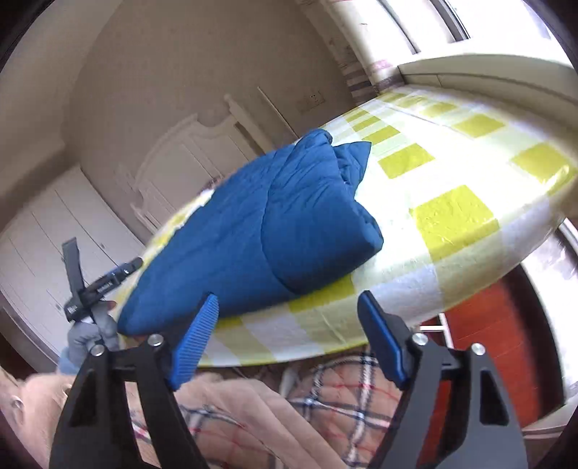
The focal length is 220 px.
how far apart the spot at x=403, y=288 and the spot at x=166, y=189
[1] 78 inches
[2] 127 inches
1
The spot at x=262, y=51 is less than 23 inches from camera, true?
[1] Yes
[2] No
2
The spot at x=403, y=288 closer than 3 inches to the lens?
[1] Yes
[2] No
2
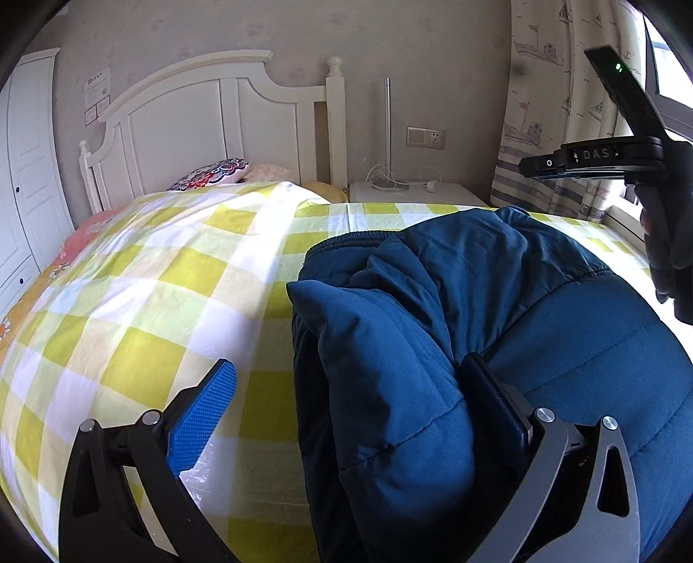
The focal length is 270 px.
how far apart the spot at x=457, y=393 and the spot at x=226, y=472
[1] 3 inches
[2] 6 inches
2
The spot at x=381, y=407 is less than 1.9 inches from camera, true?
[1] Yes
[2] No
2
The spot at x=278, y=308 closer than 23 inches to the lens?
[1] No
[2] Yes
2
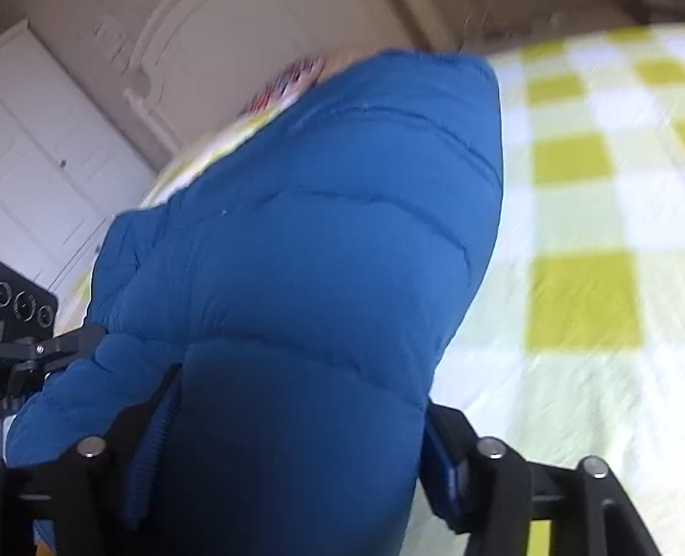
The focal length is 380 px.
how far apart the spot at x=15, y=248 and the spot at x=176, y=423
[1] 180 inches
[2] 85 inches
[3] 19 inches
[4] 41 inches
2
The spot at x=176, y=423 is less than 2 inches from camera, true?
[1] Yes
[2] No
2
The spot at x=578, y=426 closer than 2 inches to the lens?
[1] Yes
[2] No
2
